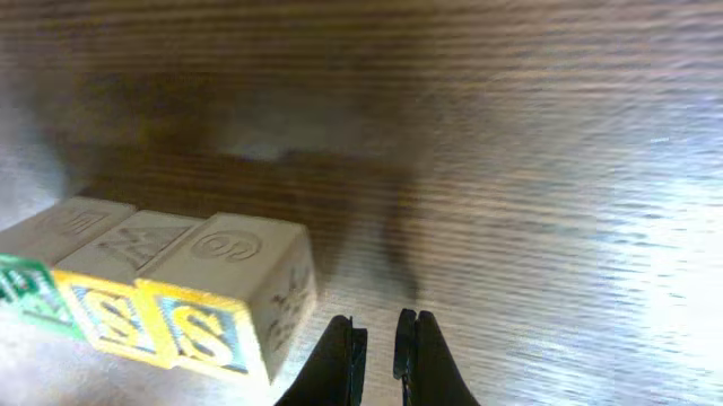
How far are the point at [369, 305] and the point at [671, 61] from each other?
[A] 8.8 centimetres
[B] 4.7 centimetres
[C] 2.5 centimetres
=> A
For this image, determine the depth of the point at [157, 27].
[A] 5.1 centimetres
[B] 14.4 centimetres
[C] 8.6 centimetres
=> C
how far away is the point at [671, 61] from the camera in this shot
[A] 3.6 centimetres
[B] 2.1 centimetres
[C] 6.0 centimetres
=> C
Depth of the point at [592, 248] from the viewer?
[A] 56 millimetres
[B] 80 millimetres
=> B
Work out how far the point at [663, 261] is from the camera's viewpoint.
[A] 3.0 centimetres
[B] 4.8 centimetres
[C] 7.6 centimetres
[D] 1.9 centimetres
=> C
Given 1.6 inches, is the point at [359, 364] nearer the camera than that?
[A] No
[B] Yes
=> A
